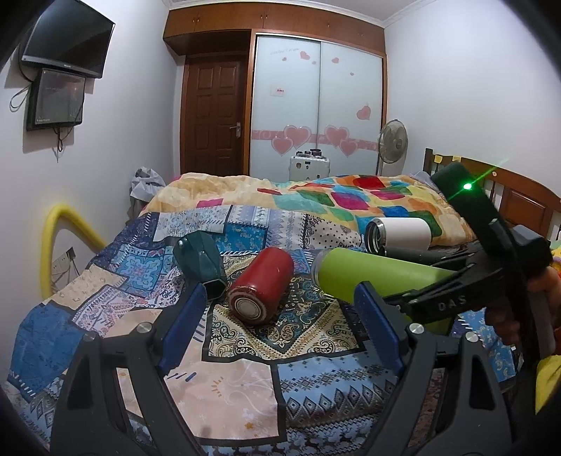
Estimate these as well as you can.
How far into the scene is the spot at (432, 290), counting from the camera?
Somewhere near 126 millimeters.
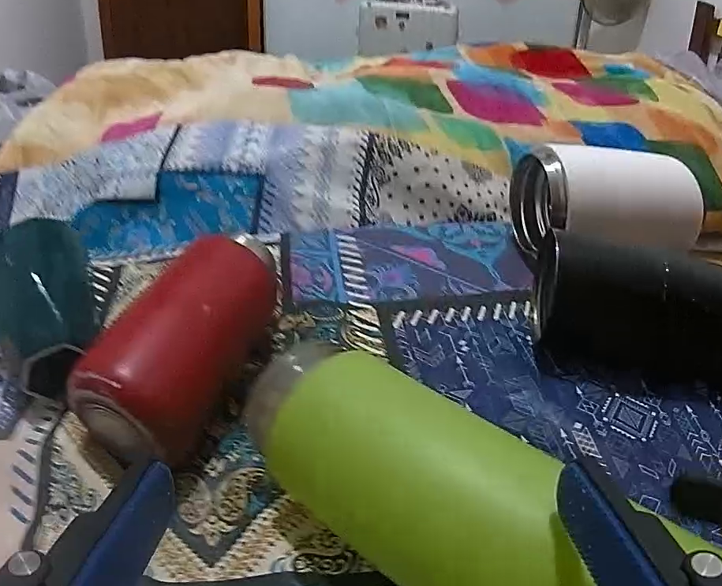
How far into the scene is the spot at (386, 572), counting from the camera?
Somewhere near 130 millimeters.
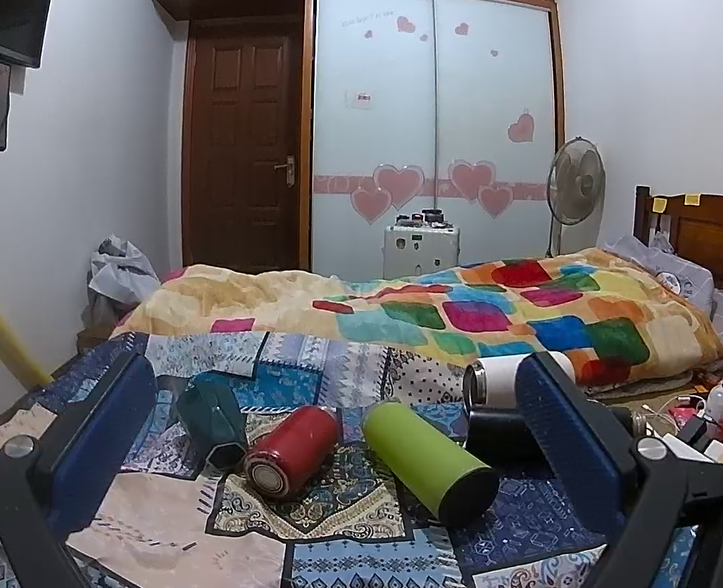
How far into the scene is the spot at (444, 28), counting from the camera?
Somewhere near 2115 millimeters.
